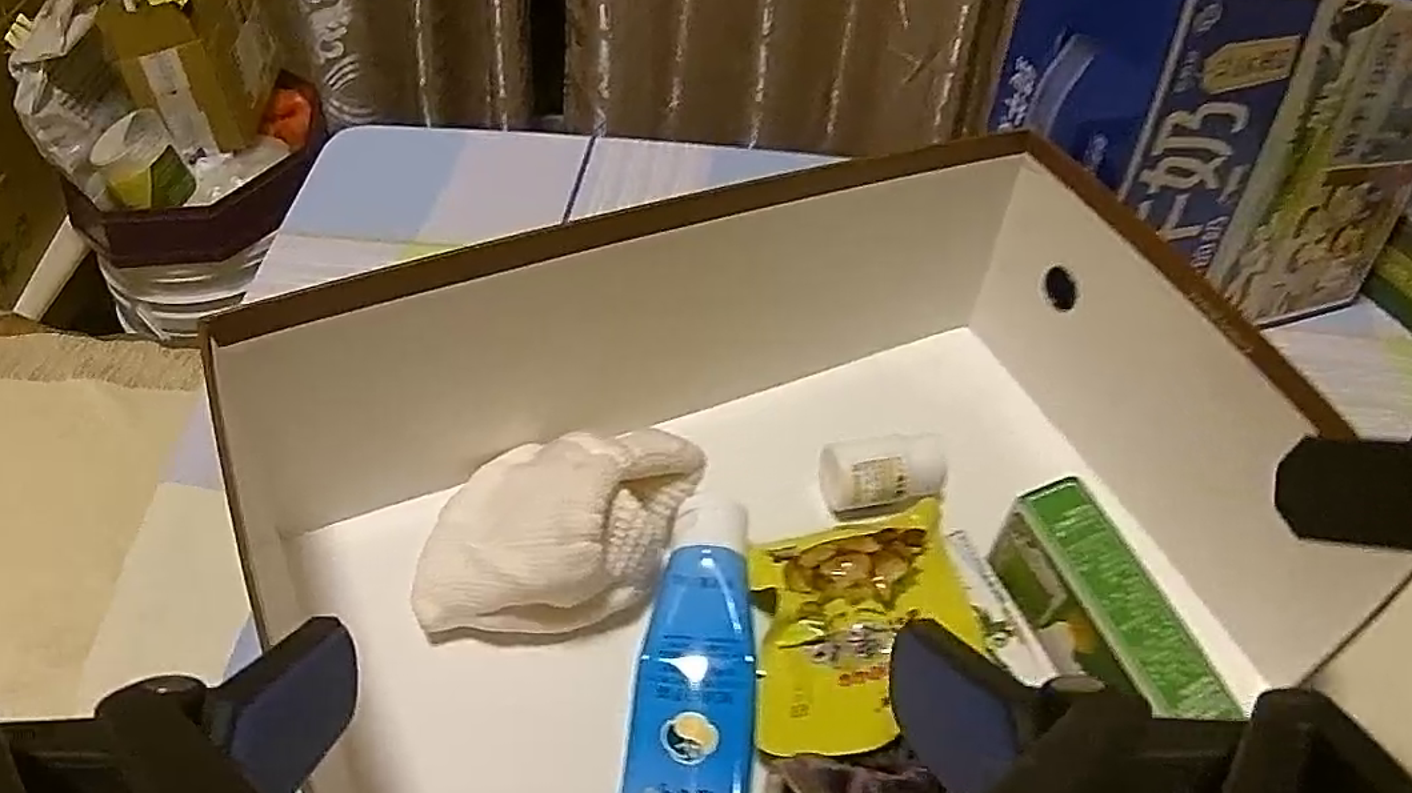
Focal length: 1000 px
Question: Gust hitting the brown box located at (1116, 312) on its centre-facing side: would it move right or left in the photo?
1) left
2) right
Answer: 2

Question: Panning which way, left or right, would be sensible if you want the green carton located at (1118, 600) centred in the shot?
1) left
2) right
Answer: 2

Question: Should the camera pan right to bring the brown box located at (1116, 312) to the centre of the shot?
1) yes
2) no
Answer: 1

